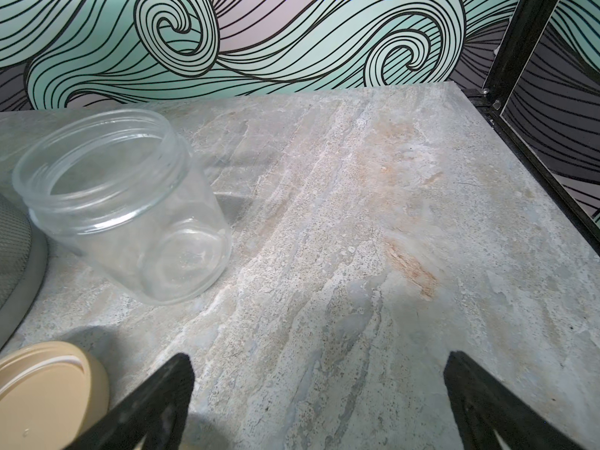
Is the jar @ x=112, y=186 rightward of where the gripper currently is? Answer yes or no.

No.

